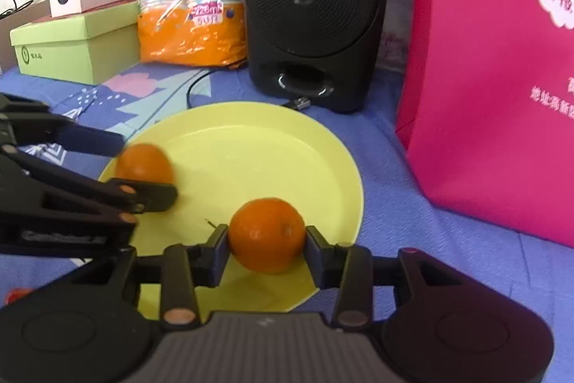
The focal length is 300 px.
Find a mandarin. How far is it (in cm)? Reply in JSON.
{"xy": [267, 231], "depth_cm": 11.9}
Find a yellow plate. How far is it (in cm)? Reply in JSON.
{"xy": [232, 153], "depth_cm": 23.0}
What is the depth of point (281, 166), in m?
0.217
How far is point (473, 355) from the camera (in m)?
0.036
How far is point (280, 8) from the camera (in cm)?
23.0
